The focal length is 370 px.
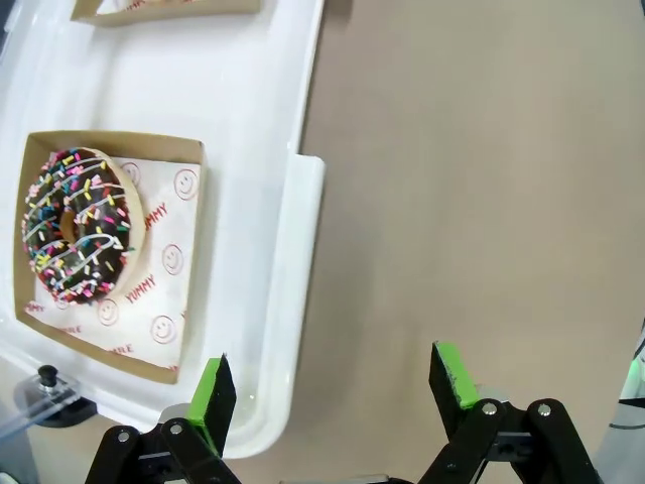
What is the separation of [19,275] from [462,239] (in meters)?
0.292

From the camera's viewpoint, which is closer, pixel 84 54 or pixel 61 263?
pixel 61 263

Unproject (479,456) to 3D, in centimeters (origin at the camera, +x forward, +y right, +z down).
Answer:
(7.4, 3.9, 5.2)

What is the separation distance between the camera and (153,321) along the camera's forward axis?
20.0 cm

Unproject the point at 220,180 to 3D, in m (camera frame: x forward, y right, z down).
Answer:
(0.197, -0.057, -0.037)

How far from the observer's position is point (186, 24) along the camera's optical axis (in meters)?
0.192

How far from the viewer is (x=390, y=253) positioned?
20.3 centimetres

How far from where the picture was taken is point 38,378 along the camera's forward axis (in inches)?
6.96

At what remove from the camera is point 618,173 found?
0.621 feet

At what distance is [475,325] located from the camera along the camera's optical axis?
20.2 cm

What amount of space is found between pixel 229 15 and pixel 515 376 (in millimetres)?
291

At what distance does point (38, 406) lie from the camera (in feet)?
0.511

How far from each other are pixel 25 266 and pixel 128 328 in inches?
3.67

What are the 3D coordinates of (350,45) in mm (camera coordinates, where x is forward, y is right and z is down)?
(196, 17, -121)

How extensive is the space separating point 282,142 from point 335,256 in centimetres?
6.9

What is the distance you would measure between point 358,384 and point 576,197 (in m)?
0.183

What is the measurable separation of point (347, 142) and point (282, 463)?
0.209m

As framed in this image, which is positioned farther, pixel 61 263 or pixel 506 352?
pixel 506 352

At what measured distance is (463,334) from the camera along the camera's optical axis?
20.3cm

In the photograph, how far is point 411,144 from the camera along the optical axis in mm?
198

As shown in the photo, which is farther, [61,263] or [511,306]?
[511,306]
